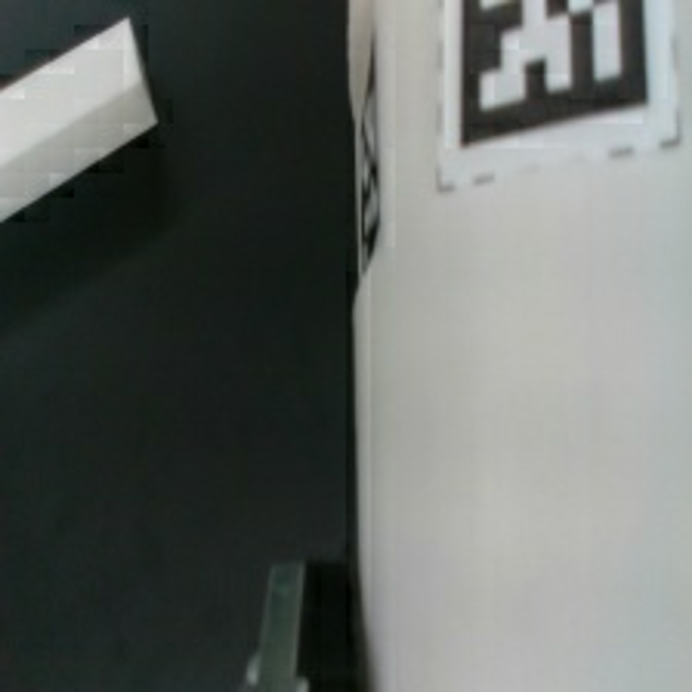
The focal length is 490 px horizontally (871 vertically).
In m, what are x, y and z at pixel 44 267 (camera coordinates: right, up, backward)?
(-0.161, 0.022, -0.258)

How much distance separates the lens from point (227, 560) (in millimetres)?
259

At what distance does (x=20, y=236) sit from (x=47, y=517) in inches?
3.32

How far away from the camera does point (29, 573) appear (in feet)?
0.81

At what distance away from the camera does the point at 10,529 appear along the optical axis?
0.807ft

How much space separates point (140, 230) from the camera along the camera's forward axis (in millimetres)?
266

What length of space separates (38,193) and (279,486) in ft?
0.50

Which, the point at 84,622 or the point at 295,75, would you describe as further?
the point at 295,75

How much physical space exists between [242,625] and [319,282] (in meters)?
0.11

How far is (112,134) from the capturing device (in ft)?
0.85

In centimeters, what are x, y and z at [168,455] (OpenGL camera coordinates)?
(-9.7, -3.4, -25.9)

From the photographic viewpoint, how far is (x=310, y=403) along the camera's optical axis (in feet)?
0.89

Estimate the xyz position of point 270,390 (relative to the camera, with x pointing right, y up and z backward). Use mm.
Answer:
(-44, -16, -269)

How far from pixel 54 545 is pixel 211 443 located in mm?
82

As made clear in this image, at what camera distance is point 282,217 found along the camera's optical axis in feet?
0.91

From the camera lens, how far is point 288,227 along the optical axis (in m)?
0.28

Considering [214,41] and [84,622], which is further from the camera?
[214,41]

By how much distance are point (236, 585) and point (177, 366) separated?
7.3cm

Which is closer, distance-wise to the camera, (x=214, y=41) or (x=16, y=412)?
(x=16, y=412)

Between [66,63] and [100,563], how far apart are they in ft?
0.47

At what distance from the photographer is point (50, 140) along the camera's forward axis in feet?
0.79
